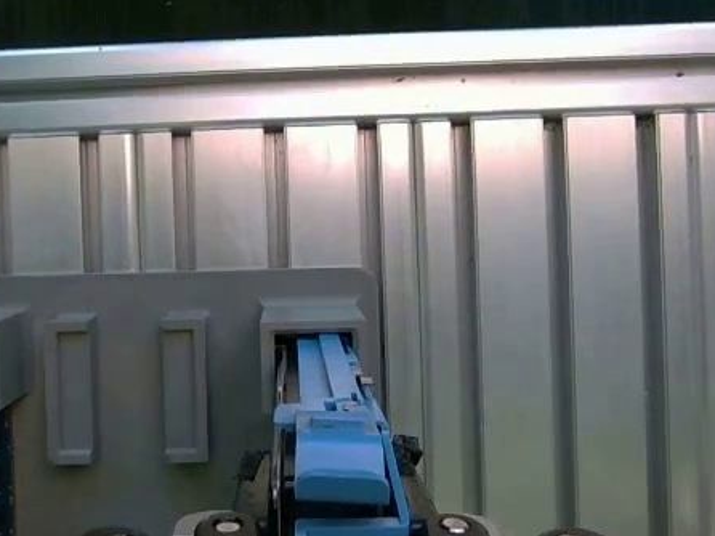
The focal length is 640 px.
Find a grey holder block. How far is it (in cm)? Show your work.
Pixel: (185, 373)
Endpoints: (185, 312), (185, 462)
Size in pixels = 462 - 312 = 150 px
Real size ~ 6.0 cm
Distance from the camera = focal length * real size / size in pixels = 640 * 6.0 / 150 = 25.6 cm
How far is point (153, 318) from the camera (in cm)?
26.2
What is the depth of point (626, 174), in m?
0.27
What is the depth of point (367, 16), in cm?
108.2
